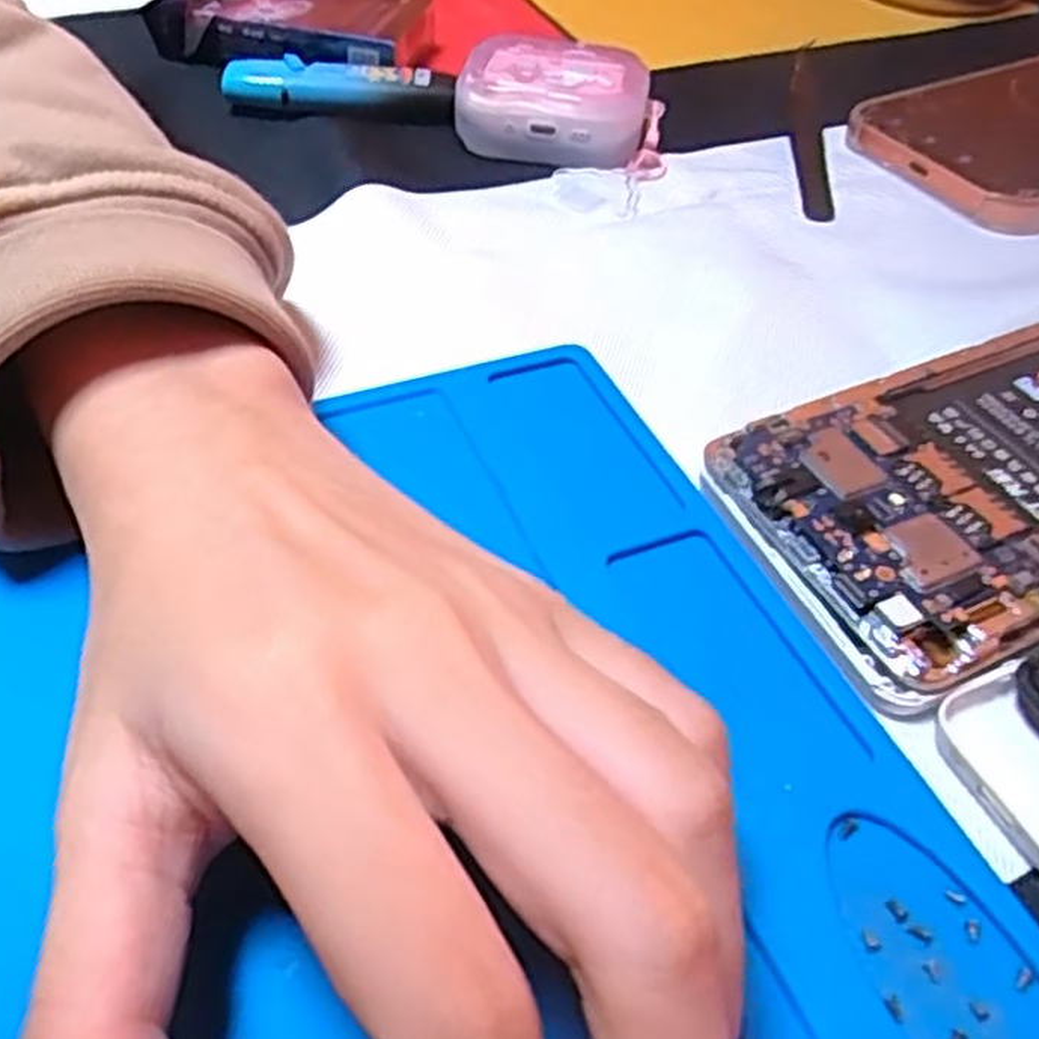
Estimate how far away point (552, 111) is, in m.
0.336
